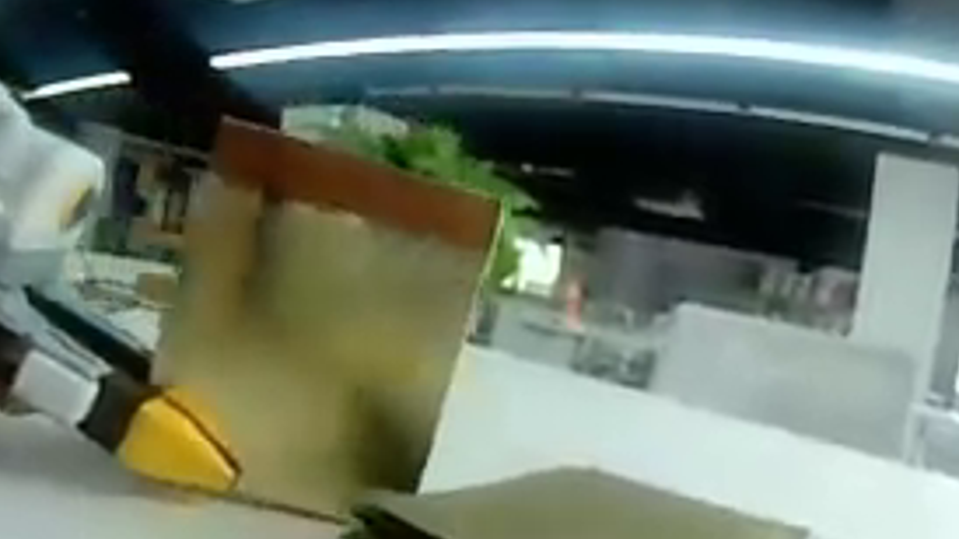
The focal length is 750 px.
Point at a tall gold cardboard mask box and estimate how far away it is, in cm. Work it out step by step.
Position in the image: (334, 267)
Opposite edges: (179, 289), (450, 374)
Apparent size = sqrt((450 - 179)**2 + (374 - 289)**2) = 284 px
True size ~ 12.1 cm
Distance from the camera = focal length * true size / apparent size = 750 * 12.1 / 284 = 32.0 cm
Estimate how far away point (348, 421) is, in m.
0.318
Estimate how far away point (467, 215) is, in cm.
31.0
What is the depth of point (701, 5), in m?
3.633
